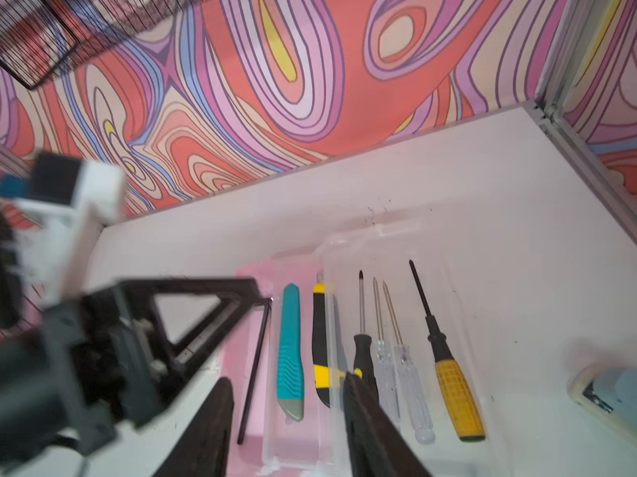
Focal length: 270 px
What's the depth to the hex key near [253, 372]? 0.415 metres
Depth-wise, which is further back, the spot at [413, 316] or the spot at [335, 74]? the spot at [335, 74]
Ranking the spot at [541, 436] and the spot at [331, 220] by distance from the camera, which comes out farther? the spot at [331, 220]
